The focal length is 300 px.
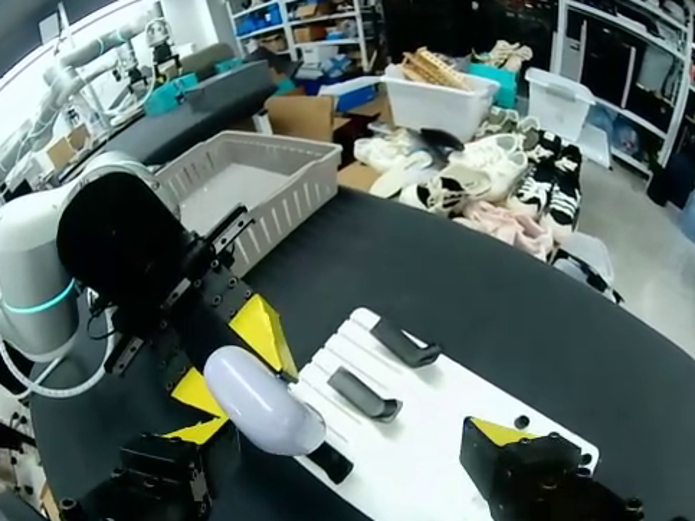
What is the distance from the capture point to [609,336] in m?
0.251

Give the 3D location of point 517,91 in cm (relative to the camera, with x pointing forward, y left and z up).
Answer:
(112.2, -78.4, 84.5)

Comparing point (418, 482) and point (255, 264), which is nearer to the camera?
point (418, 482)

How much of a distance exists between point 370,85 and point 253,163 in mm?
1812

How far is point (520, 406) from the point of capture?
0.219 m

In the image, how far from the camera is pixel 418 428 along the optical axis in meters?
0.224

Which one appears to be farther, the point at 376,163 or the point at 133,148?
the point at 133,148

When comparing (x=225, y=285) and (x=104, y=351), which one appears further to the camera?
(x=104, y=351)

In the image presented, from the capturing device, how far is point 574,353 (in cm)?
24.9

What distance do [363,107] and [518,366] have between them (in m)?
2.068

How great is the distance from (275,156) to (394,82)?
29.71 inches

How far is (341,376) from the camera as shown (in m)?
0.240

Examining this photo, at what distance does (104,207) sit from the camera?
0.121m

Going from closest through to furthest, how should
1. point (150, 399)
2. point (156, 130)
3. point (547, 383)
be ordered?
1. point (547, 383)
2. point (150, 399)
3. point (156, 130)

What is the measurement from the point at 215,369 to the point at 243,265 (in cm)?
29.6

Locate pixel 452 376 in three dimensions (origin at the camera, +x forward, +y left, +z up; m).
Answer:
(0.252, -0.097, -0.104)

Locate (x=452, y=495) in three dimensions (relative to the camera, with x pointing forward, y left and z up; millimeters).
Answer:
(178, -86, -185)

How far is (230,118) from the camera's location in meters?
1.156

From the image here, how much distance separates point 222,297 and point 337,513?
0.662ft

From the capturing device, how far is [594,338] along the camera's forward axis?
0.254 metres

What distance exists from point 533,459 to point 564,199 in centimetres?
84.6

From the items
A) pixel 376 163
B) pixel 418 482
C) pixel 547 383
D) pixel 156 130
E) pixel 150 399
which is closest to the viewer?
pixel 418 482

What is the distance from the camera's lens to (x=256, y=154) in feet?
1.843
